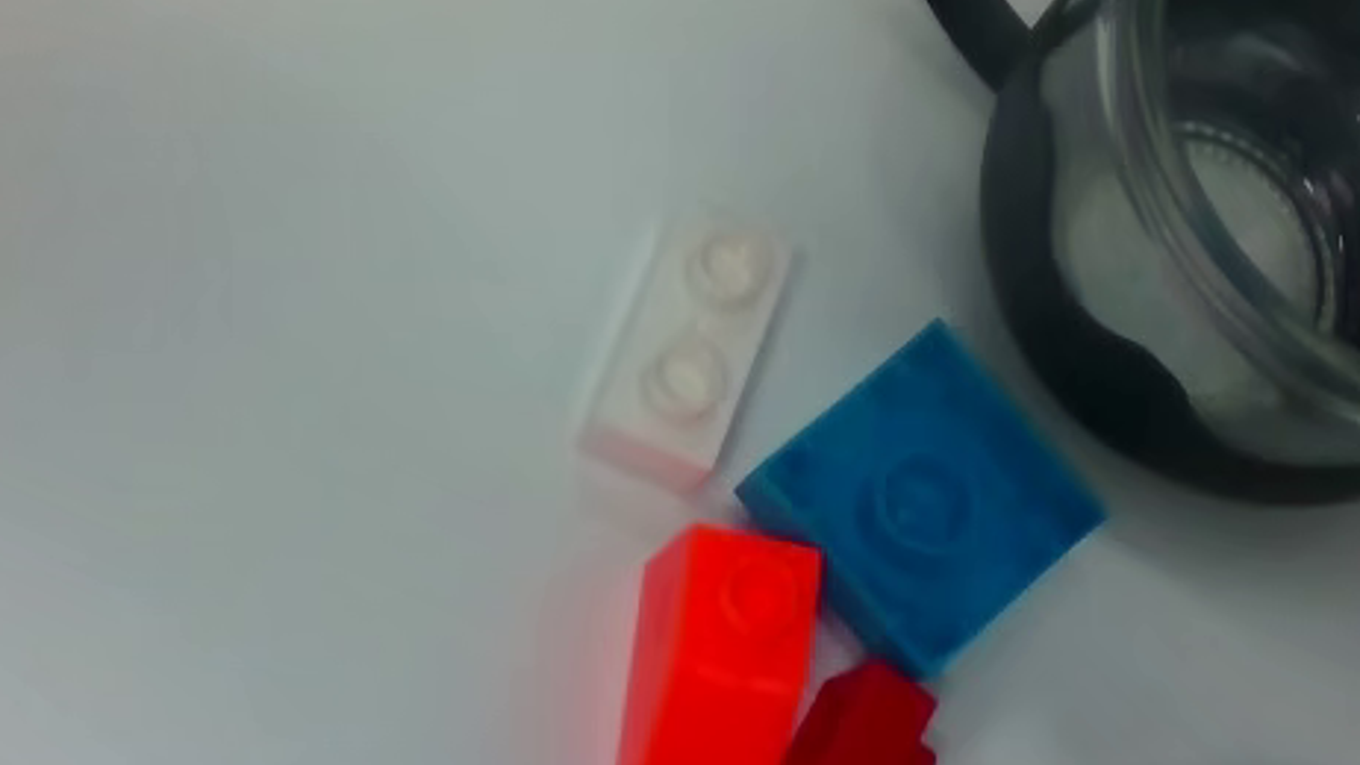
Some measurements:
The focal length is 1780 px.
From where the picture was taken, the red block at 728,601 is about 19.7 cm away.
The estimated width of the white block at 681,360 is 1.6 cm.
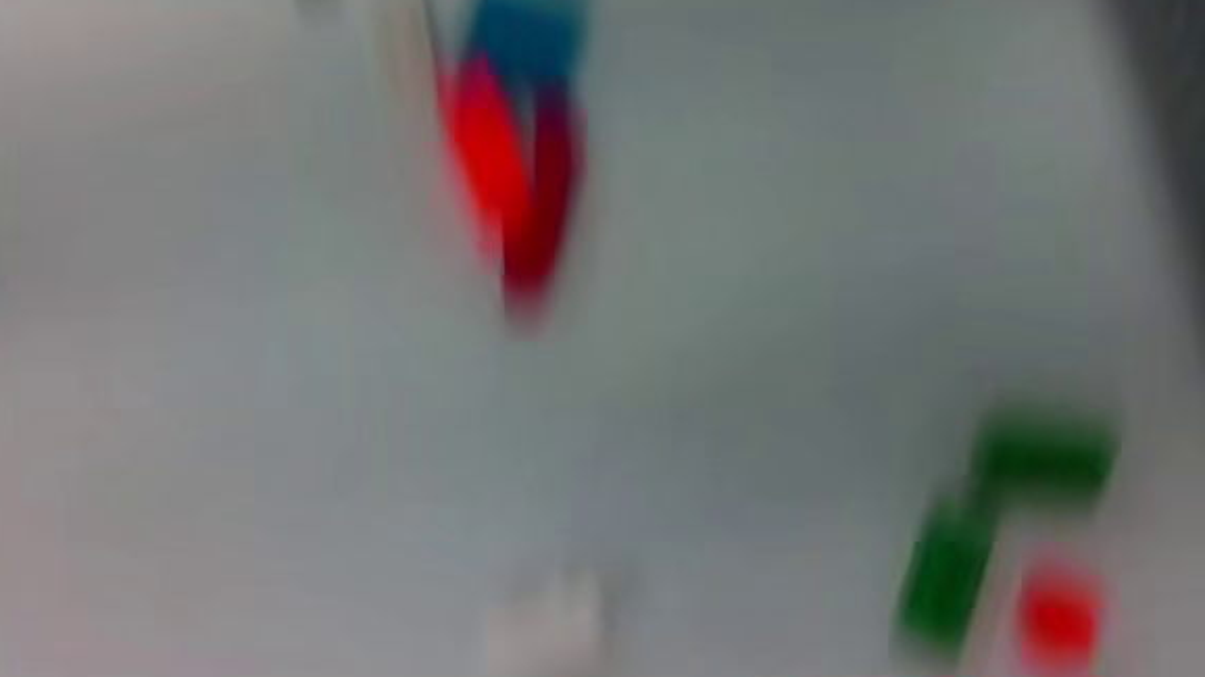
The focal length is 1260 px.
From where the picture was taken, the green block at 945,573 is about 33.7 cm away.
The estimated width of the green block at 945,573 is 1.8 cm.
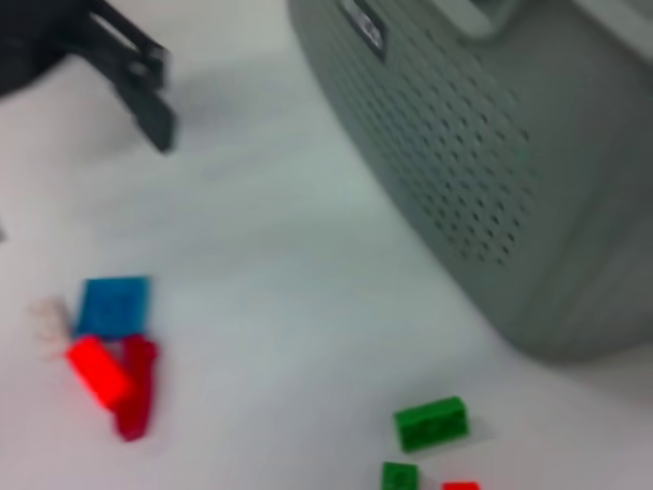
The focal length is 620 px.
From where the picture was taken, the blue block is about 32.3 cm away.
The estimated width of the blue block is 3.4 cm.
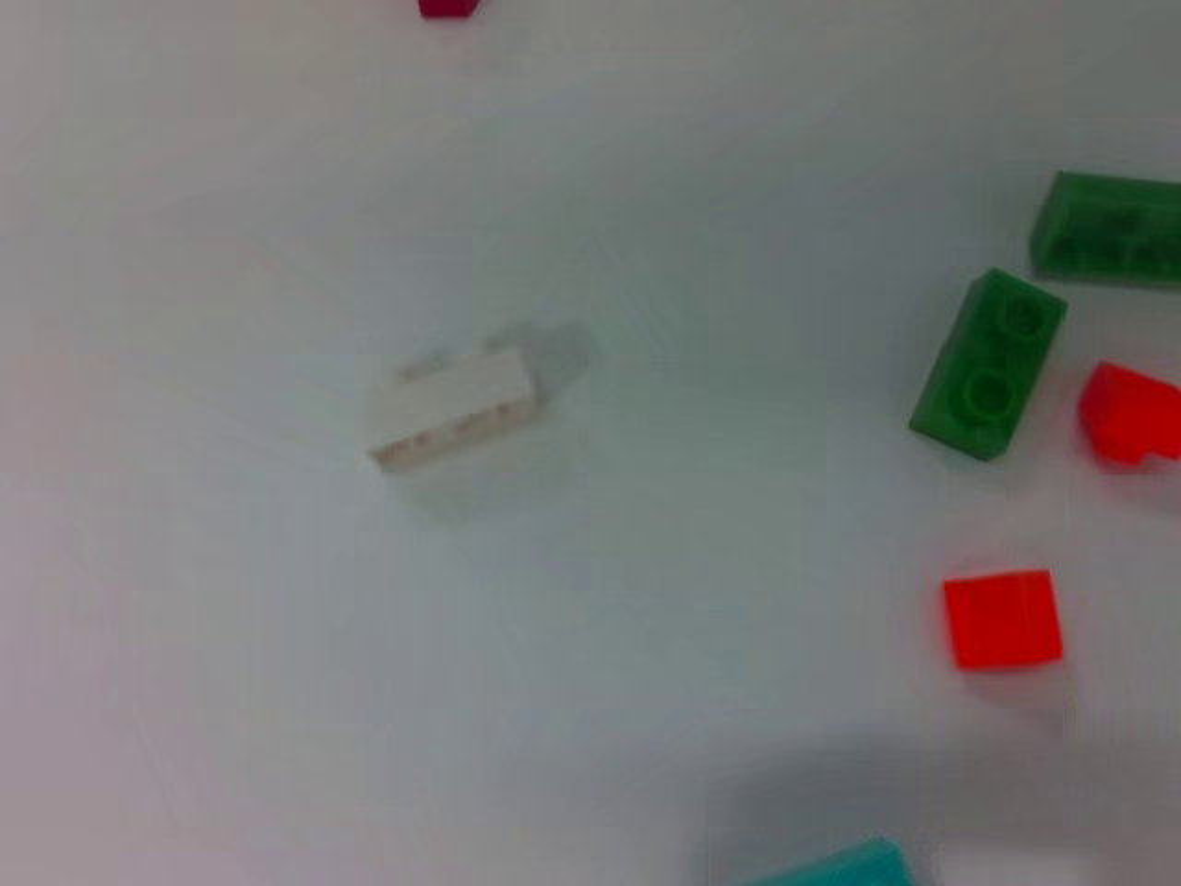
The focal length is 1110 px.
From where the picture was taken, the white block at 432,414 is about 19.9 cm away.
